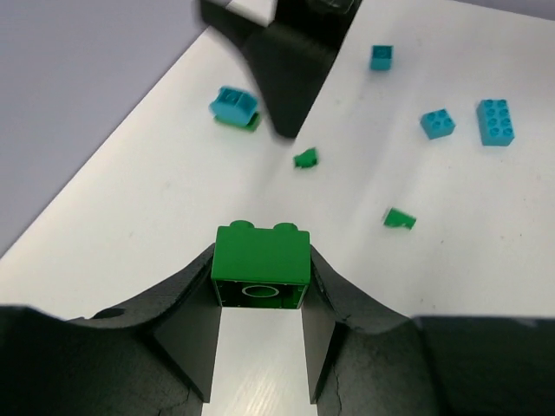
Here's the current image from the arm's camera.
Prompt: How far back from the lens is point <81, 67>?
1) 44.9 cm
2) 64.5 cm
3) 92.6 cm
Response: 1)

Prompt: Say how far point <81, 67> is from point <56, 207>.
1) 10.5 cm
2) 71.7 cm
3) 37.8 cm
4) 20.0 cm
Response: 4)

Prompt: Based on this photo, what's the distance between point <78, 263> and point <199, 41>?
1) 42.8 cm
2) 84.9 cm
Response: 1)

Prompt: Work out which of point <276, 157> and point <279, 263> is closer to the camera.
1) point <279, 263>
2) point <276, 157>
Response: 1)

Prompt: Quick one: depth of point <56, 207>?
1) 27.3 cm
2) 48.5 cm
Response: 2)

Prompt: what is distance of point <78, 263> to the camera
1) 62.0 cm
2) 44.2 cm
Response: 2)

